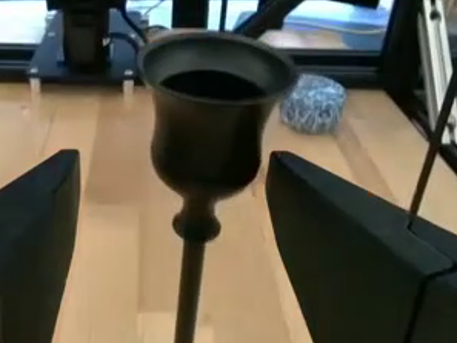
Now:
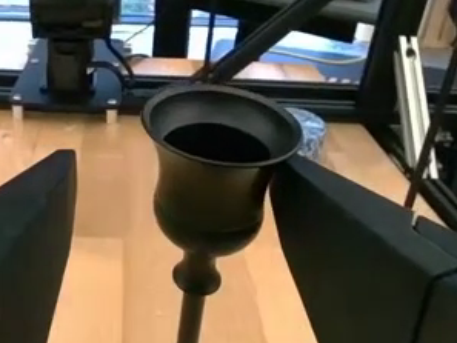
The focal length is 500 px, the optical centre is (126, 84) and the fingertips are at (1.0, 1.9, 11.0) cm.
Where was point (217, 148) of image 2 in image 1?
[213, 91]
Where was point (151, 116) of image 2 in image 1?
[145, 60]
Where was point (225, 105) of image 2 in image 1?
[221, 51]
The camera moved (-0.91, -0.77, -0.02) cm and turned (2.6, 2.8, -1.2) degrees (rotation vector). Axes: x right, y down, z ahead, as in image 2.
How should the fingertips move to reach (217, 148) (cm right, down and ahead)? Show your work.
In image 1: (213, 91)
Lens distortion: small
With the camera's turn undone = (213, 91) rotated by (-2.6, -2.8, 1.2) degrees = (188, 115)
Shift in y = 115 - 148 = -33 px
Pixels from centre = 115 - 84 = 31 px
Depth = (focal length * move down - pixels from centre * move ahead) / shift = (500 * (-0.77) - 31 * (-0.02)) / (-33) = (-385 - (-0.62)) / (-33) = -384.38 / (-33) = 11.6 cm
Right of the camera = (x - centre x) * depth / focal length = (217 - 126) * 11.6 / 500 = 2.1 cm
Down from the camera = (y - centre y) * depth / focal length = (148 - 84) * 11.6 / 500 = 1.5 cm
From the fingertips = (right, down, depth) - fingertips = (2.1, 1.5, 11.6) - (1.0, 1.9, 11.0) = (1.1, -0.4, 0.6) cm
Would closing now pinch that exact spot? maybe
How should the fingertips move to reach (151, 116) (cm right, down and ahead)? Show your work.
In image 1: (145, 60)
Lens distortion: small
With the camera's turn undone = (145, 60) rotated by (-2.6, -2.8, 1.2) degrees = (121, 83)
Shift in y = 83 - 116 = -33 px
Pixels from centre = 83 - 84 = -1 px
Depth = (focal length * move down - pixels from centre * move ahead) / shift = (500 * (-0.77) - (-1) * (-0.02)) / (-33) = (-385 - 0.02) / (-33) = -385.02 / (-33) = 11.7 cm
Right of the camera = (x - centre x) * depth / focal length = (151 - 126) * 11.7 / 500 = 0.6 cm
Down from the camera = (y - centre y) * depth / focal length = (116 - 84) * 11.7 / 500 = 0.7 cm
From the fingertips = (right, down, depth) - fingertips = (0.6, 0.7, 11.7) - (1.0, 1.9, 11.0) = (-0.4, -1.2, 0.7) cm
Would closing now pinch that exact spot? maybe
